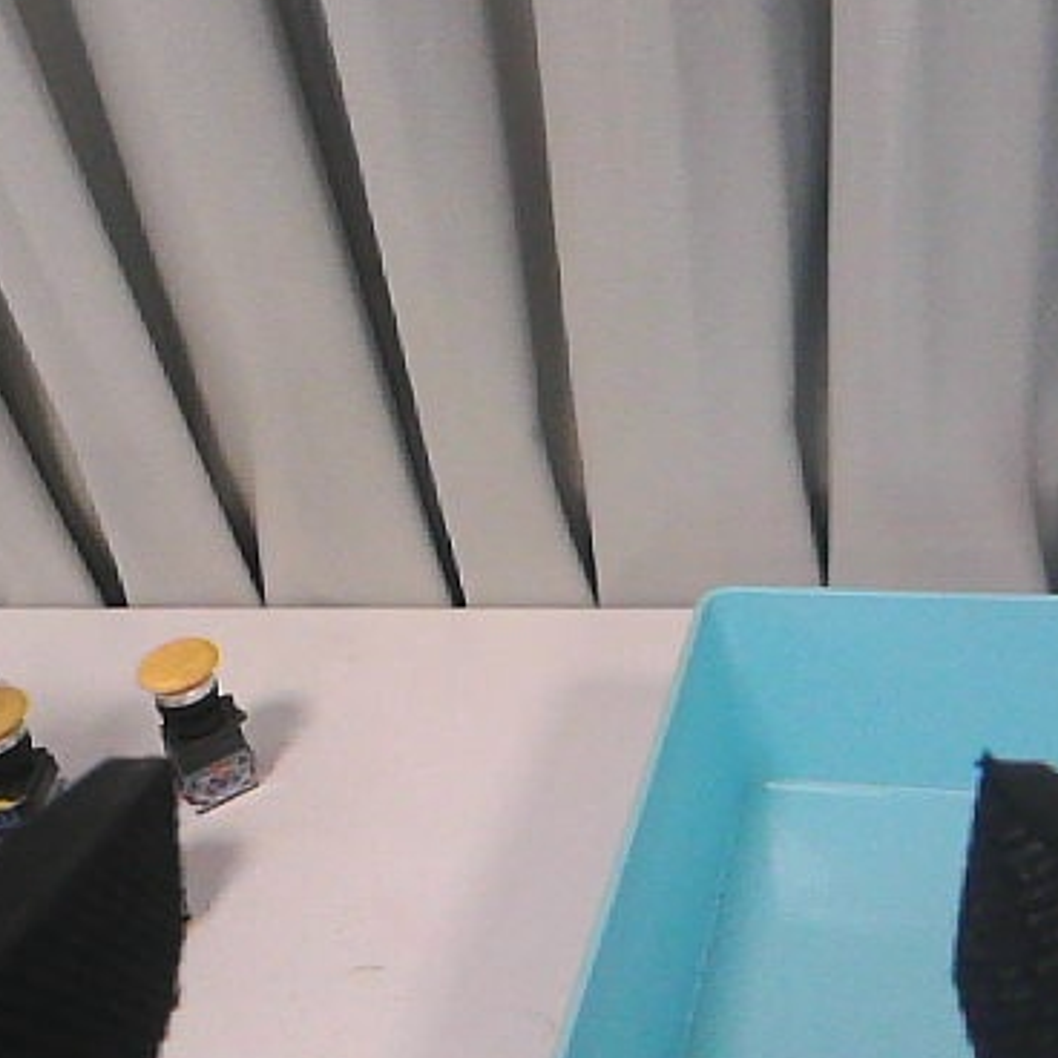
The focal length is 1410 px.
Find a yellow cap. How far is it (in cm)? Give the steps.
Position in the image: (171, 668)
Edge pixels: (143, 683), (215, 647)
Span in the image = √((215 - 143)² + (683 - 647)²) = 80 px
Physical span ≈ 3.6 cm
Depth = focal length × physical span / span in the image = 1410 × 3.6 / 80 = 63.5 cm
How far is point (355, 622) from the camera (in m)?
0.808
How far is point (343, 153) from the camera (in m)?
0.678
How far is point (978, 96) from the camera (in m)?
0.586
